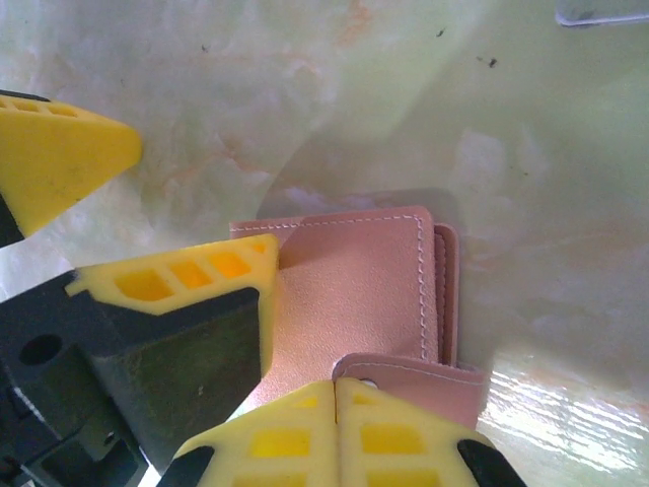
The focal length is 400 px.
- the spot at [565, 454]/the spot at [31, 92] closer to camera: spot at [565, 454]
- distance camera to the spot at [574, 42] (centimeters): 9.3
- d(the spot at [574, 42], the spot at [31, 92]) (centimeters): 26.0
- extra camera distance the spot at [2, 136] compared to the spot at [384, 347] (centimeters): 2.0
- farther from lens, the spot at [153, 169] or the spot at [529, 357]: spot at [153, 169]
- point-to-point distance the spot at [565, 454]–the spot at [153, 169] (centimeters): 18.3
